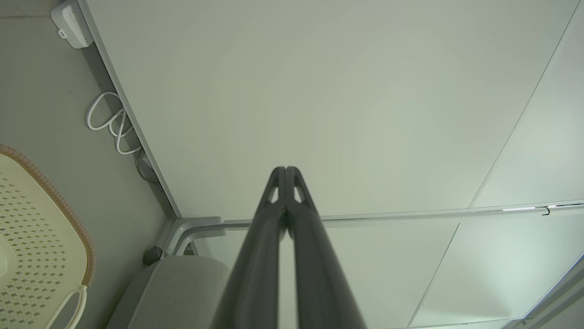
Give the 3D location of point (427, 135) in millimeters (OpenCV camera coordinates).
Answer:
(427, -66, 688)

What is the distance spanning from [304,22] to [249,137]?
1.128ft

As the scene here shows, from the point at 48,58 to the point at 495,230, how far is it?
1571mm

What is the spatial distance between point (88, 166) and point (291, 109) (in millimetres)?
557

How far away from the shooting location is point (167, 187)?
31.37 inches

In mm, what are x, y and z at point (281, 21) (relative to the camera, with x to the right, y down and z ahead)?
(-21, -313, 514)

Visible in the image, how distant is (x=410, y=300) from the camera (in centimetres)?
128.8

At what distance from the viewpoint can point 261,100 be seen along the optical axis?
0.619 metres

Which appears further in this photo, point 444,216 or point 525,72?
point 444,216

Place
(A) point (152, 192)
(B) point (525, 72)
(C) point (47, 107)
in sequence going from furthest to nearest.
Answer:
(A) point (152, 192) > (B) point (525, 72) > (C) point (47, 107)

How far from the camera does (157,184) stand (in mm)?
868

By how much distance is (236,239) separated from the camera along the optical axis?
0.970 m

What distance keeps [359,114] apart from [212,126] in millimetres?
434

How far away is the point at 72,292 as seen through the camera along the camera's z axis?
0.356 meters

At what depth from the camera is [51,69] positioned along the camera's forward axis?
474 millimetres

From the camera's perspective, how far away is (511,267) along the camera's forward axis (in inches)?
42.50

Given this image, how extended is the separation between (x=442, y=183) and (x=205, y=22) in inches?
35.71

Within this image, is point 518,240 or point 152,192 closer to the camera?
point 152,192

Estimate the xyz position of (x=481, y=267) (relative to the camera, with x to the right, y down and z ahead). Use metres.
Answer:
(0.961, 0.562, 1.074)

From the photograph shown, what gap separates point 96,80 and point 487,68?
1064 millimetres

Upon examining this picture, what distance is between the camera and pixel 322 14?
509 millimetres

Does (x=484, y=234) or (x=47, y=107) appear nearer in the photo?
(x=47, y=107)

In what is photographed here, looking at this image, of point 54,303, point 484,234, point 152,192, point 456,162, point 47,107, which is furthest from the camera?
point 484,234
